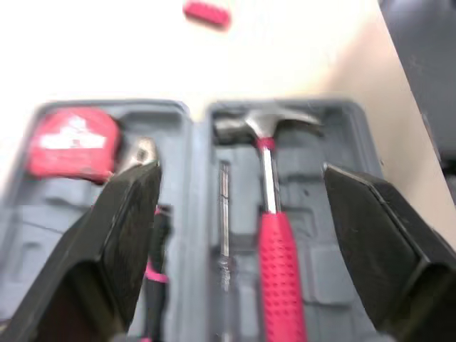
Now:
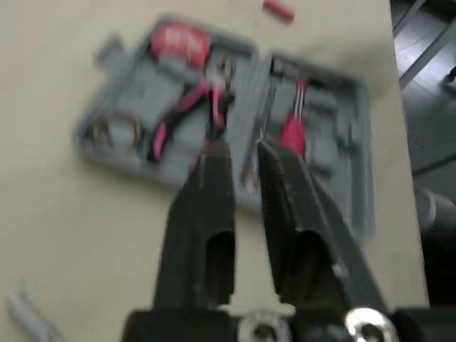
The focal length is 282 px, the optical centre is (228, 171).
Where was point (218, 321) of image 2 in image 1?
on the gripper
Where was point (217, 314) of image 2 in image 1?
on the gripper
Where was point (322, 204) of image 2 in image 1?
on the gripper
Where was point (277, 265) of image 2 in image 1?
on the gripper
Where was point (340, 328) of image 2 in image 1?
on the gripper
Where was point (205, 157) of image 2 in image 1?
on the gripper
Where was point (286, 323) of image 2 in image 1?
on the gripper
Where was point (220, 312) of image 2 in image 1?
on the gripper
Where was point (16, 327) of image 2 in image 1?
out of view
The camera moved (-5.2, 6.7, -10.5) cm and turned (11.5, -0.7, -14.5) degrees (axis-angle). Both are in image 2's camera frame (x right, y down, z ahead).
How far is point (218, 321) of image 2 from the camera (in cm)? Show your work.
Match in image 1: it moves with the camera, so can't triangulate
Depth ≈ 5.4 cm
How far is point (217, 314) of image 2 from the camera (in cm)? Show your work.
Match in image 1: it moves with the camera, so can't triangulate
Depth ≈ 5.6 cm
